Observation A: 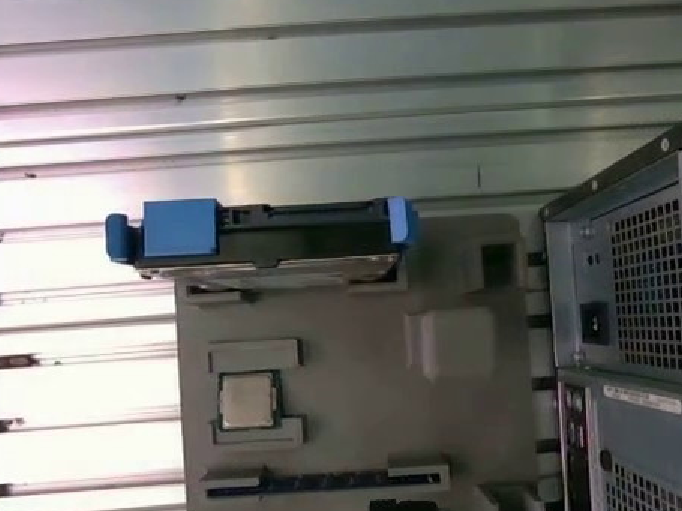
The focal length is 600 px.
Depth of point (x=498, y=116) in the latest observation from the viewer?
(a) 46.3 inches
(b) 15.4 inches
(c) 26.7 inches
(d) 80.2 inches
(b) 15.4 inches

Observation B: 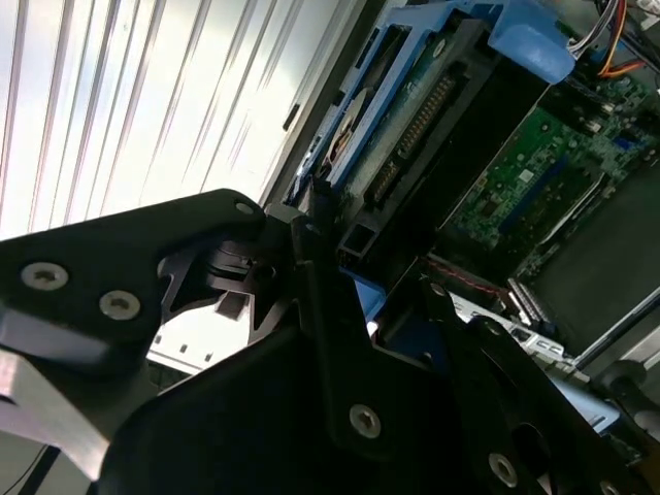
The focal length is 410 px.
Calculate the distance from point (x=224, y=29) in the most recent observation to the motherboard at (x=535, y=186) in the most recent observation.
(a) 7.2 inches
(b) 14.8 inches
(b) 14.8 inches

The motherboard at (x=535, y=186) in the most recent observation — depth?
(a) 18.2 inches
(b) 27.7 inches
(a) 18.2 inches

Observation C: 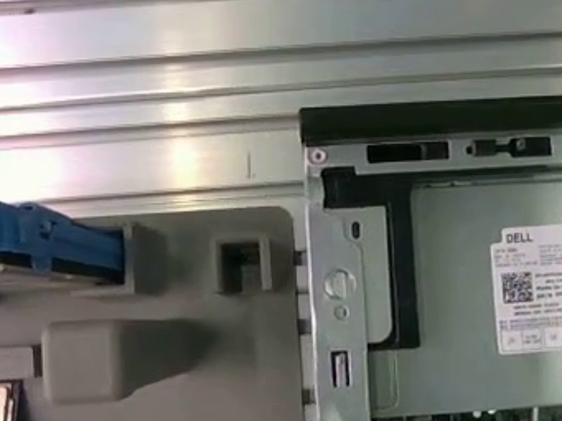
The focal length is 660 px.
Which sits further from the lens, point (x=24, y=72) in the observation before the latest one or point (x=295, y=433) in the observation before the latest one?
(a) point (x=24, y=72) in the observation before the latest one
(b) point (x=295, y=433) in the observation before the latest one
(a) point (x=24, y=72) in the observation before the latest one

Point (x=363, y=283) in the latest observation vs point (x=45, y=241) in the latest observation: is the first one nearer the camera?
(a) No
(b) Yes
(b) Yes

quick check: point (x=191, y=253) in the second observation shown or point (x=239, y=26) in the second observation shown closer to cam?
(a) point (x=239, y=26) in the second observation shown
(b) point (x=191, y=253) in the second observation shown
(b) point (x=191, y=253) in the second observation shown

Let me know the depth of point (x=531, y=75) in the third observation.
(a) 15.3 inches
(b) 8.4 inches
(a) 15.3 inches

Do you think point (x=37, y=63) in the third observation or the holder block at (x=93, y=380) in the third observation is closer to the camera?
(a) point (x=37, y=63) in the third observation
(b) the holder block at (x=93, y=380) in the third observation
(b) the holder block at (x=93, y=380) in the third observation

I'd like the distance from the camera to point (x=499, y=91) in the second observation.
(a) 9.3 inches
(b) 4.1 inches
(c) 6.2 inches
(b) 4.1 inches

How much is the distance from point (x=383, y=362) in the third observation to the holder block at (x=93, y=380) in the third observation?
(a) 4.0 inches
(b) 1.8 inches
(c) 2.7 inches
(a) 4.0 inches

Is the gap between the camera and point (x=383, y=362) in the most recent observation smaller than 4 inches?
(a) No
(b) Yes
(a) No

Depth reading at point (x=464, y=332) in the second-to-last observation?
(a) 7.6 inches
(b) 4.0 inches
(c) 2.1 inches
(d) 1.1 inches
(b) 4.0 inches

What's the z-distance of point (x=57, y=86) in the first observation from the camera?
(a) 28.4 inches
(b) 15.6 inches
(b) 15.6 inches

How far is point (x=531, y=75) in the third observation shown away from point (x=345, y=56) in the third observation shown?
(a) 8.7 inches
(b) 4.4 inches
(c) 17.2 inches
(b) 4.4 inches

